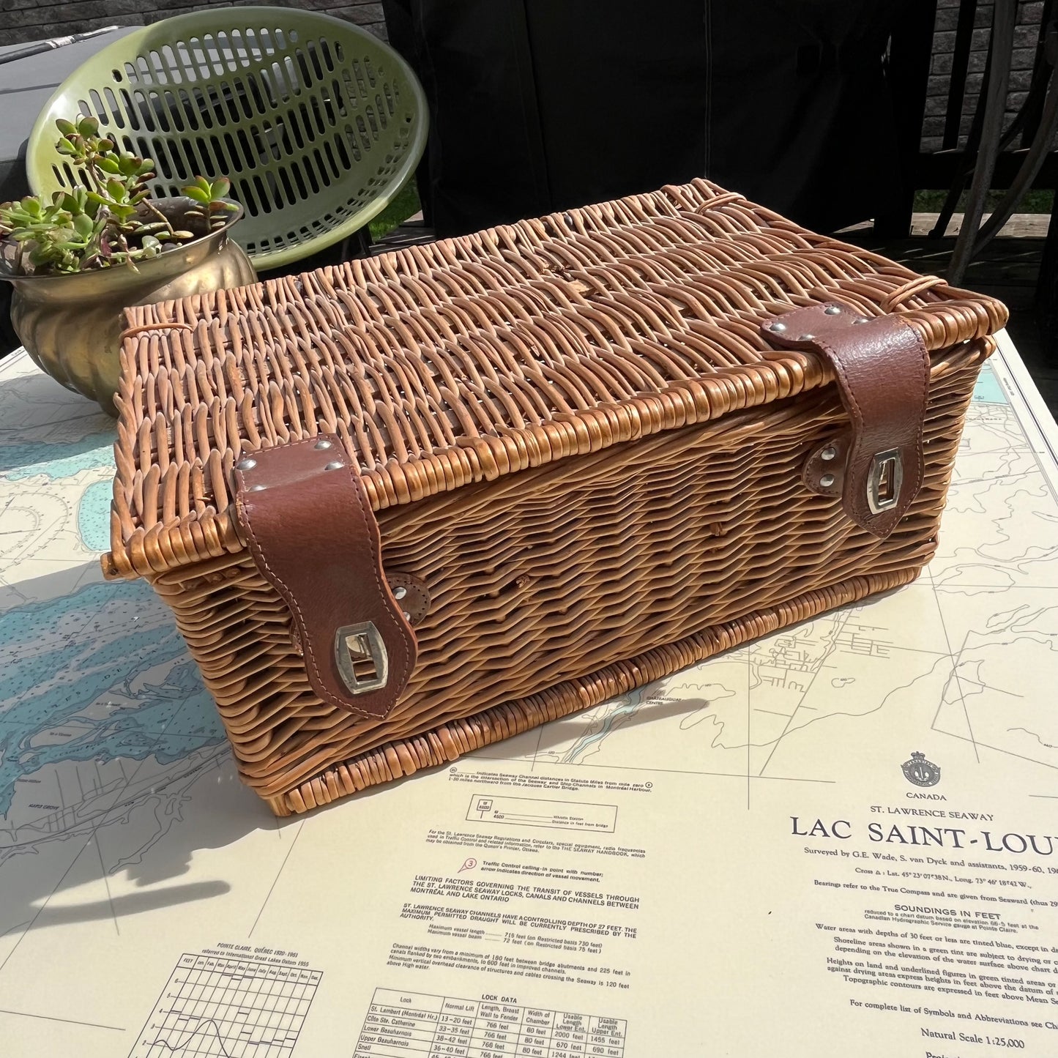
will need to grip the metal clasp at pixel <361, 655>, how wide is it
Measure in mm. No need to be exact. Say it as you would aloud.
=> Twenty millimetres
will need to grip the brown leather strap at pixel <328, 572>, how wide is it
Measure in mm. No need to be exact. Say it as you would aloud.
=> Forty-five millimetres
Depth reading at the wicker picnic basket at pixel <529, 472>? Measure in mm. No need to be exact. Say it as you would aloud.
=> Five hundred seventy-five millimetres
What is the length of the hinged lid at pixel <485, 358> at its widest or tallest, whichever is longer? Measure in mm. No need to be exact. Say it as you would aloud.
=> Four hundred eight millimetres
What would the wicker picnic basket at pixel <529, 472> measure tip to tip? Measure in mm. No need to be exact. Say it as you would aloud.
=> Four hundred two millimetres
